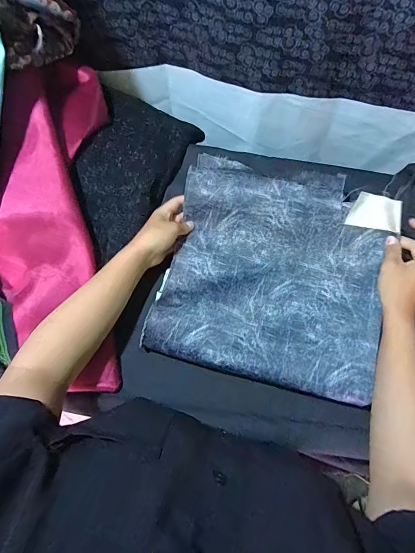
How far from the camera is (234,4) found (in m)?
0.54

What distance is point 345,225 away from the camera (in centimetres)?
48.7

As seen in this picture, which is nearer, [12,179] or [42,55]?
[12,179]

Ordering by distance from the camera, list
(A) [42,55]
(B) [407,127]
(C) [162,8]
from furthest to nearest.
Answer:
(B) [407,127] → (C) [162,8] → (A) [42,55]

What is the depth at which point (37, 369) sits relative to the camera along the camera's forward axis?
381mm

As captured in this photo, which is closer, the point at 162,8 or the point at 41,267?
the point at 41,267

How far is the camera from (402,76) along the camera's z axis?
1.942 feet

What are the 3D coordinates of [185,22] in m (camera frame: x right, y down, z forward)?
(-0.040, -0.459, 0.601)

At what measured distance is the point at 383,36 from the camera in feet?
1.77

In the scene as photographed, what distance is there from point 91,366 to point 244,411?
0.22m

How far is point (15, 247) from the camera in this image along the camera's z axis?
1.477ft

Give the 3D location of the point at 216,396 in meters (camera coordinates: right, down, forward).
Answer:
(0.013, 0.174, 0.481)

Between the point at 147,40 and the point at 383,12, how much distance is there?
1.352 ft

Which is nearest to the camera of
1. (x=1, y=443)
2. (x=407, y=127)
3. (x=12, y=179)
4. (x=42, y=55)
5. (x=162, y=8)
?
(x=1, y=443)

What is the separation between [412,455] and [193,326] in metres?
0.28

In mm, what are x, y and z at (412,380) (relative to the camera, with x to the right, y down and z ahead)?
(235, 120, 382)

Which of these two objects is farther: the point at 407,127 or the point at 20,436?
the point at 407,127

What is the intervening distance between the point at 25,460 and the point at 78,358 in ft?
0.56

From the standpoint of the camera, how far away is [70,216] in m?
0.47

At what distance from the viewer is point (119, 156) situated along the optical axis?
543 millimetres

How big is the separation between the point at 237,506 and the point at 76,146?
0.53m

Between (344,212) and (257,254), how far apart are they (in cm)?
13.7

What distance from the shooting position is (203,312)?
18.16 inches
